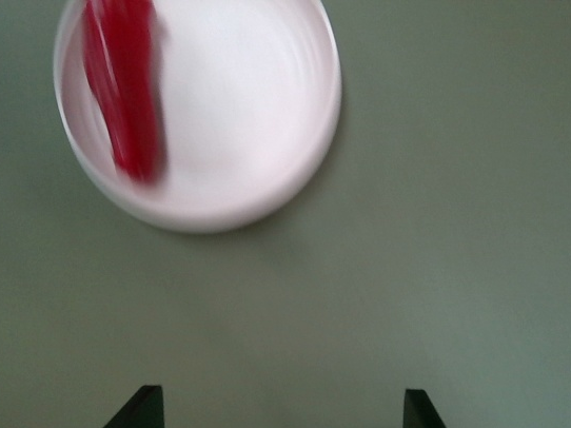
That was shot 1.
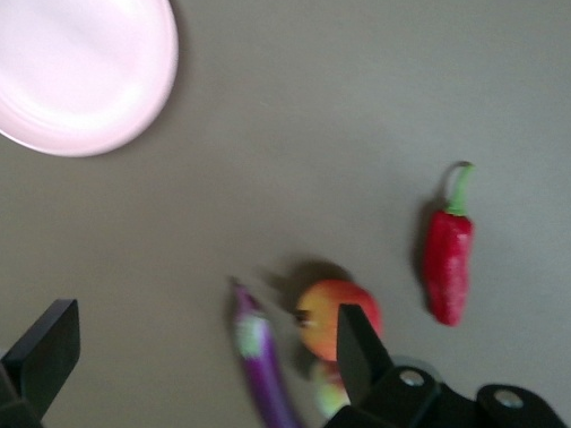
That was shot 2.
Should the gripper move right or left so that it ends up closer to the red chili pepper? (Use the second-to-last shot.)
left

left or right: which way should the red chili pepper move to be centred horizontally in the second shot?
left

